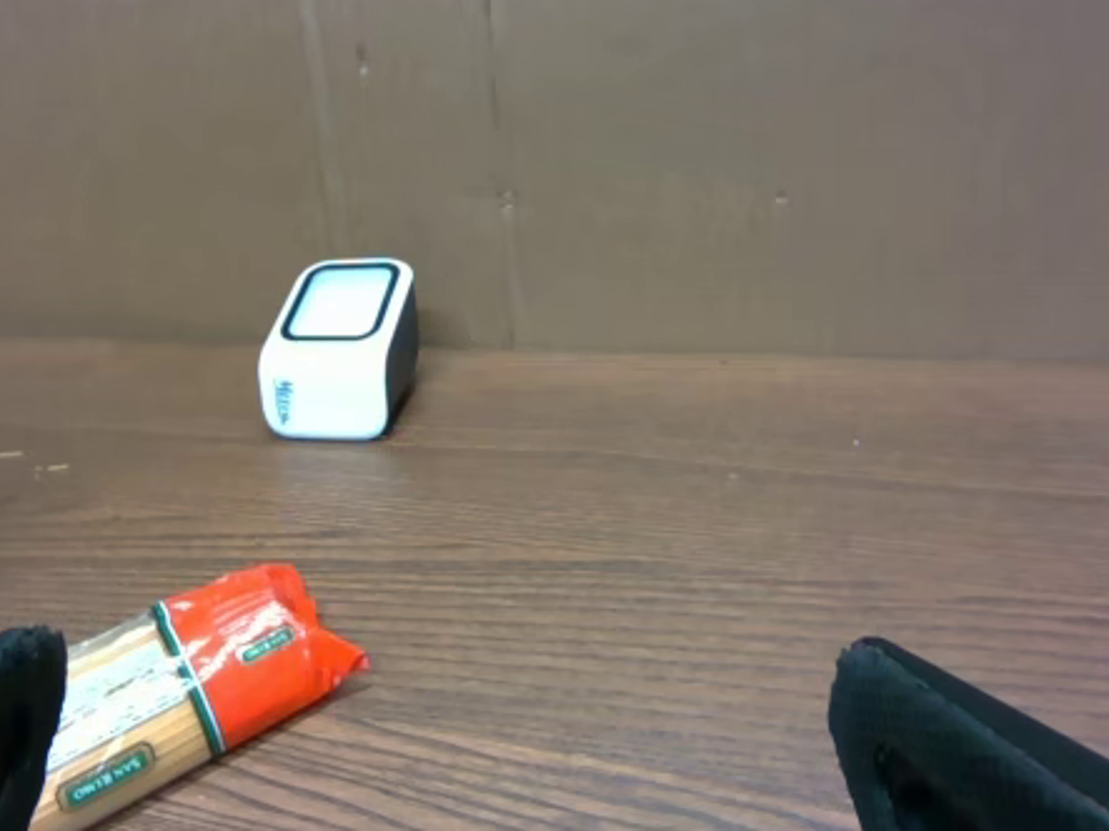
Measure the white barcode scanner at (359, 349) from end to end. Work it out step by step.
True size ~ 10.6 cm
Edge pixels: (264, 349), (416, 349)
Size in pixels = 416 - 264 = 152 px
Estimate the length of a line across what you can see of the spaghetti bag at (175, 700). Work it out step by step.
True size ~ 6.5 cm
Edge pixels: (132, 620), (208, 759)
Size in pixels = sqrt((208 - 132)**2 + (759 - 620)**2) = 158 px
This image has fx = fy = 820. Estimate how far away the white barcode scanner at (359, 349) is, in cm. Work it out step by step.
Depth = focal length * true size / size in pixels = 820 * 10.6 / 152 = 57.2 cm
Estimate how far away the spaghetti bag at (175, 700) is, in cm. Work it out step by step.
Depth = focal length * true size / size in pixels = 820 * 6.5 / 158 = 33.7 cm
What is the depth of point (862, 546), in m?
0.393
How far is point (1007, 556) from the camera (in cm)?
37.5
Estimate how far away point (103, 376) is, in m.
0.699
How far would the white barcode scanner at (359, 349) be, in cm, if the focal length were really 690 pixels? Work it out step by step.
Depth = focal length * true size / size in pixels = 690 * 10.6 / 152 = 48.1 cm
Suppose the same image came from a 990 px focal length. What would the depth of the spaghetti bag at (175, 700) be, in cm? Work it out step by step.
Depth = focal length * true size / size in pixels = 990 * 6.5 / 158 = 40.7 cm
